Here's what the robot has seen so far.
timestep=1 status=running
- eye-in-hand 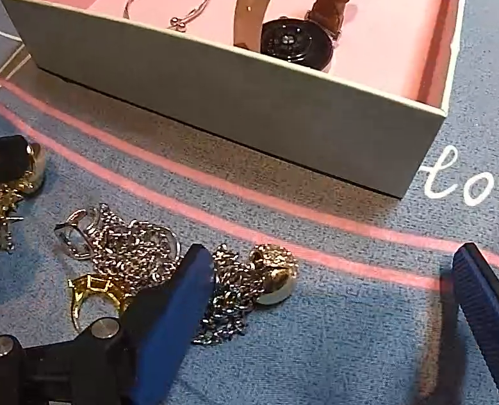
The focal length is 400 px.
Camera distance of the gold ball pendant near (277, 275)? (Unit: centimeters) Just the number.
12.9
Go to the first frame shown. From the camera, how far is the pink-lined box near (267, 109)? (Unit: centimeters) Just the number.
12.3
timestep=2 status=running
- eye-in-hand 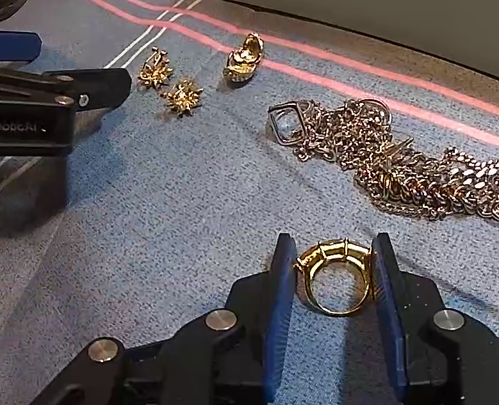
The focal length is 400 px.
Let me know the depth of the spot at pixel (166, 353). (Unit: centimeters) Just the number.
7.4
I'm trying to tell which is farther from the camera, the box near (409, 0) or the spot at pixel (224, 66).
spot at pixel (224, 66)
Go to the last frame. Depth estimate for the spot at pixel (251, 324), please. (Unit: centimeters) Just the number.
8.5
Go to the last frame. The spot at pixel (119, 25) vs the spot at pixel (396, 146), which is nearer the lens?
spot at pixel (396, 146)
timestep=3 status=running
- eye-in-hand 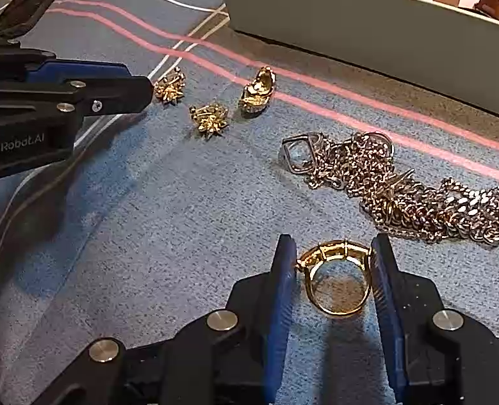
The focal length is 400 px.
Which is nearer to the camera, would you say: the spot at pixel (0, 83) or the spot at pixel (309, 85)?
spot at pixel (0, 83)
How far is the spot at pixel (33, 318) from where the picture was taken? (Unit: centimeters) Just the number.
15.6
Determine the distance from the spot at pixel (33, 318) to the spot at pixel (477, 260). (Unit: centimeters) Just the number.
18.9
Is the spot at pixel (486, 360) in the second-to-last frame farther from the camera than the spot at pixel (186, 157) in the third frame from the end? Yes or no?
no
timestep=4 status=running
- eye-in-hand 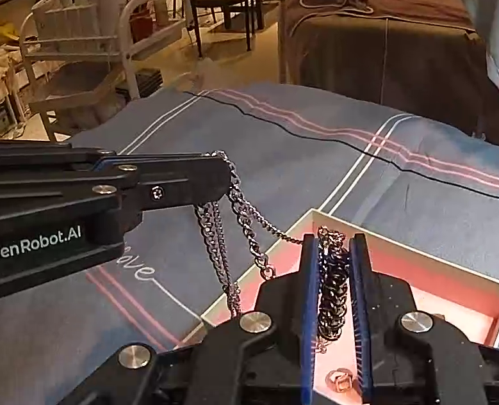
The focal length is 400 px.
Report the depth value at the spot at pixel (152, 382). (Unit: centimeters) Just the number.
7.4
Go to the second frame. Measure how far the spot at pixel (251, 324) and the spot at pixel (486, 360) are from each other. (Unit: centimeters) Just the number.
5.0
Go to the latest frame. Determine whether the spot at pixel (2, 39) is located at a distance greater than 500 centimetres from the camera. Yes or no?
no
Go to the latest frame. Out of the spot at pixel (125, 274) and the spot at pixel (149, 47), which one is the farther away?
spot at pixel (149, 47)
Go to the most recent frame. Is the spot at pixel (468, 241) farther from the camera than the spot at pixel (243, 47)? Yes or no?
no
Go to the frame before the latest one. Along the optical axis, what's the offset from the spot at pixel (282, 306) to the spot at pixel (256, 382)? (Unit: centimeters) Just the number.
-2.3
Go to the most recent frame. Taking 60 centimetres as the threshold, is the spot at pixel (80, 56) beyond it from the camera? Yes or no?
yes
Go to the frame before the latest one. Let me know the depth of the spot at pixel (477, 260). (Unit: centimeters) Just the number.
12.9
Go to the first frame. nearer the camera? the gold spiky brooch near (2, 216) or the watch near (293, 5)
gold spiky brooch
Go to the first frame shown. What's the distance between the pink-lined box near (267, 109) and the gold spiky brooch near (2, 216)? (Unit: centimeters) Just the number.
12.4
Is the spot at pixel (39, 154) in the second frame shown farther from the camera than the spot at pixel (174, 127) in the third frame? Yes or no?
no
